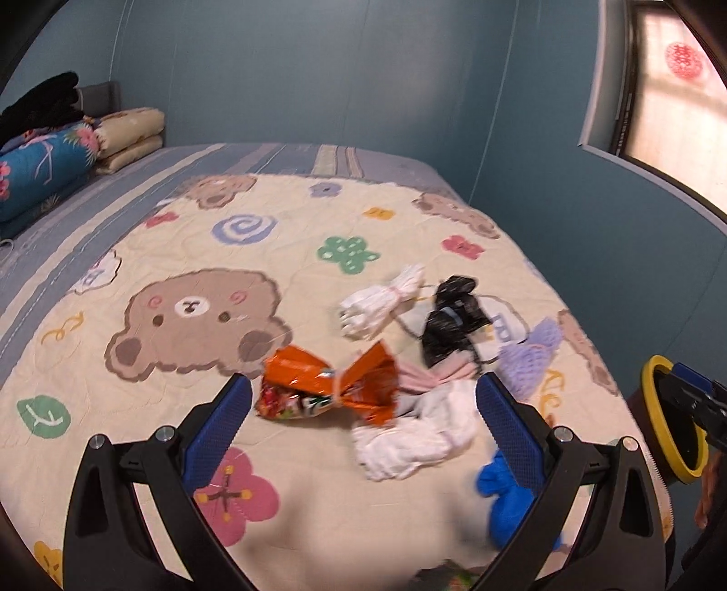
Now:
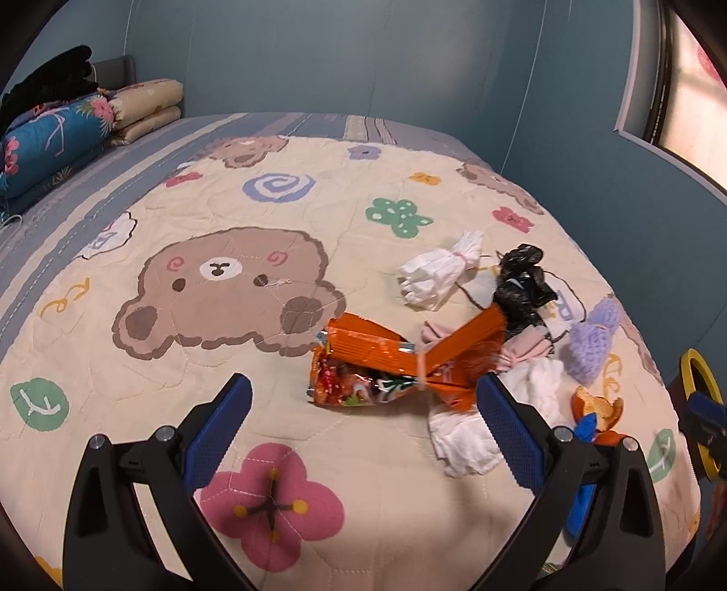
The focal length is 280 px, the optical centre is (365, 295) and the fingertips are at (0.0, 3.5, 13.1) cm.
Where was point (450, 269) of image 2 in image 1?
[382, 304]
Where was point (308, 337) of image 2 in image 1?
[259, 364]
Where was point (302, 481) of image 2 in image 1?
[249, 475]
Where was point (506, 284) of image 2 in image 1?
[437, 314]
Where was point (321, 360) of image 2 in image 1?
[263, 383]
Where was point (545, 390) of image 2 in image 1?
[464, 408]
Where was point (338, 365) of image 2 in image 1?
[275, 386]
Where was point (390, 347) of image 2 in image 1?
[313, 372]
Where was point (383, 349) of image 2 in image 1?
[306, 374]
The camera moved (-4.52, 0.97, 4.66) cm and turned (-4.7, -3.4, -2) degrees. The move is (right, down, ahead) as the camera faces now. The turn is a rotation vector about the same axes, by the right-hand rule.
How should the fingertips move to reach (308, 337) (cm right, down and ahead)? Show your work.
Match in image 1: (259, 364)
Lens distortion: too large to triangulate
Depth by eye: about 22.3 cm
Right of the camera = (x - centre x) * depth / focal length = (308 - 365) * 22.3 / 280 = -4.5 cm
Down from the camera = (y - centre y) * depth / focal length = (337 - 295) * 22.3 / 280 = 3.3 cm
From the fingertips = (right, down, depth) - fingertips = (-4.5, 3.3, 22.3) - (0.0, 3.5, 13.1) = (-4.5, -0.2, 9.2) cm
If I closed now, would that point be between the fingertips? no
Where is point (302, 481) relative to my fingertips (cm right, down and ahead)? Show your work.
Match in image 1: (249, 475)
Lens distortion: too large to triangulate
Depth by eye: about 13.7 cm
Right of the camera: about -3.7 cm
Down from the camera: about 11.1 cm
From the fingertips = (right, down, depth) - fingertips = (-3.7, 11.1, 13.7) - (0.0, 3.5, 13.1) = (-3.7, 7.6, 0.6) cm
If I closed now, would that point be between the fingertips? no
